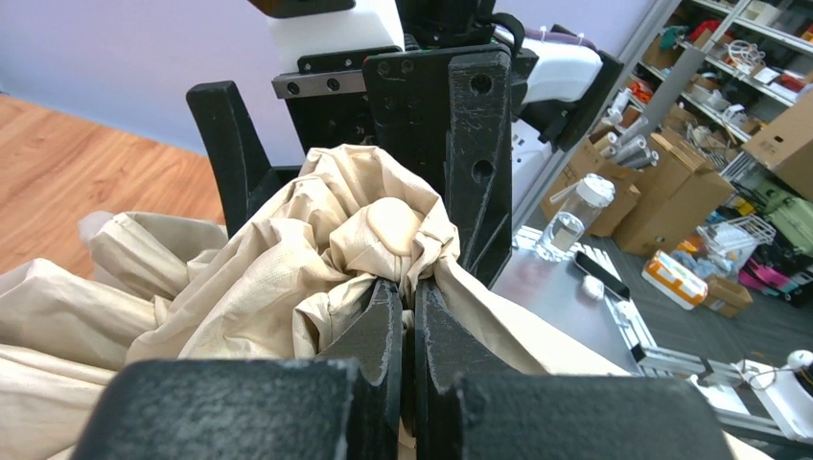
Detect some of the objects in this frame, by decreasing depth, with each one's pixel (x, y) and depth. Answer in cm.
- cardboard box: [753, 125]; 373.1 cm
- cardboard box: [727, 297]; 276.7 cm
- cardboard box: [678, 195]; 271.0 cm
- orange white box: [677, 282]; 267.9 cm
- black smartphone: [582, 261]; 93.5 cm
- white round object: [592, 287]; 87.3 cm
- clear plastic bottle: [585, 200]; 83.7 cm
- white round object: [598, 192]; 81.1 cm

